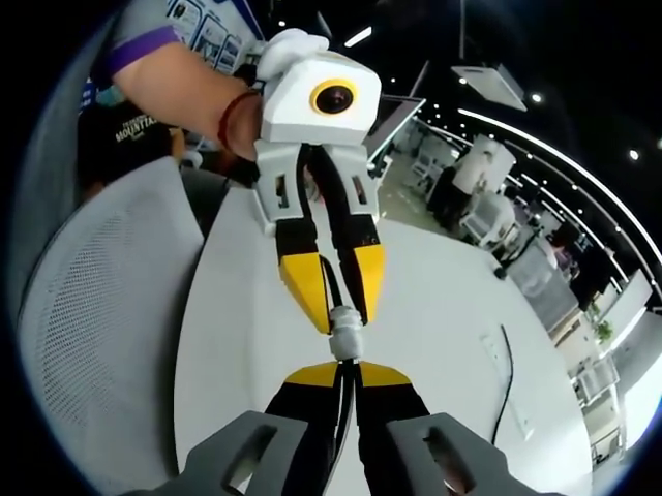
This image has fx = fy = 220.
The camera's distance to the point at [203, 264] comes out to 0.295 m.
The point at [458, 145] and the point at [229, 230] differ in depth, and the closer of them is the point at [229, 230].
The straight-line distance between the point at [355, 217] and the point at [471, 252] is 0.870 m.
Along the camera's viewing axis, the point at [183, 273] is 0.271 m out.
